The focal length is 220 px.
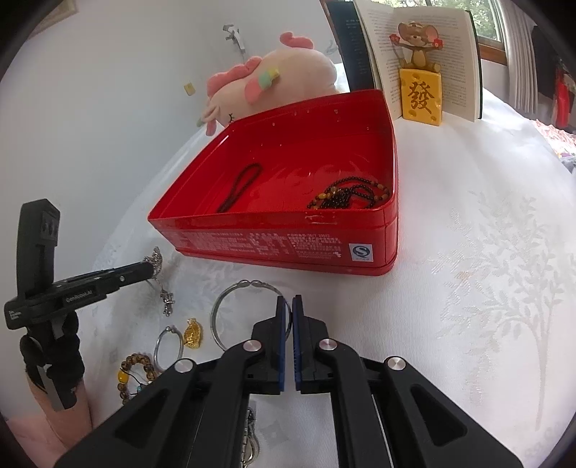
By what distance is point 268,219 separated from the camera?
14.0 cm

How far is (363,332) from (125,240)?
0.483 metres

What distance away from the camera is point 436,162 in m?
0.199

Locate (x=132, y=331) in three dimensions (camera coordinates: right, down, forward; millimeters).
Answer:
(-195, 108, 213)

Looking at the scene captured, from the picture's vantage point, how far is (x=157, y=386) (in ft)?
0.169

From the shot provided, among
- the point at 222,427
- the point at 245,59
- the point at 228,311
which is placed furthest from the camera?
the point at 245,59

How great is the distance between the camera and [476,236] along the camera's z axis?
0.134 metres

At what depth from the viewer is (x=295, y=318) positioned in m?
0.100

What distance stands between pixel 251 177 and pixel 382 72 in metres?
0.251

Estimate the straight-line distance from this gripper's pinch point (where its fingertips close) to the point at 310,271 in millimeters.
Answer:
55

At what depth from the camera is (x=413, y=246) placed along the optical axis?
0.155 meters

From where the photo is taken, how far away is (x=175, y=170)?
0.498m

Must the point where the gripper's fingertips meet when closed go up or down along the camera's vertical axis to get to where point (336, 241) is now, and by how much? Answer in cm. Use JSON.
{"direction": "up", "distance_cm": 3.9}

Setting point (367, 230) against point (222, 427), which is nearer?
point (222, 427)

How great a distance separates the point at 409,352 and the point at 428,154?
224 millimetres

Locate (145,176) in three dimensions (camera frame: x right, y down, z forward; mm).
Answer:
(-836, -408, 1061)

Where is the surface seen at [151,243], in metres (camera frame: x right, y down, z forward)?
(-0.226, -0.003, 0.317)

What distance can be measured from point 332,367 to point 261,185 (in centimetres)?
25.3

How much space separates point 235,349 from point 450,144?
319 mm

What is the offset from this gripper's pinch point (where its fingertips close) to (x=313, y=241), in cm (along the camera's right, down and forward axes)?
(1.6, -3.9, 1.5)

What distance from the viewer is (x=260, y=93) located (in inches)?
12.93

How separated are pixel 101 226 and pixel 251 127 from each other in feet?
3.526

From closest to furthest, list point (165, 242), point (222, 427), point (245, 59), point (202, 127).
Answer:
point (222, 427), point (165, 242), point (202, 127), point (245, 59)

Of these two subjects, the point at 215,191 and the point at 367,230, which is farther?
the point at 215,191

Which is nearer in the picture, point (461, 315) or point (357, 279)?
point (461, 315)

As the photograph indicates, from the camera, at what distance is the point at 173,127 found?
1.155 meters

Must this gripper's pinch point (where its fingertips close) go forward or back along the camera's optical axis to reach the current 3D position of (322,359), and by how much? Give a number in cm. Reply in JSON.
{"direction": "back", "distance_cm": 5.6}
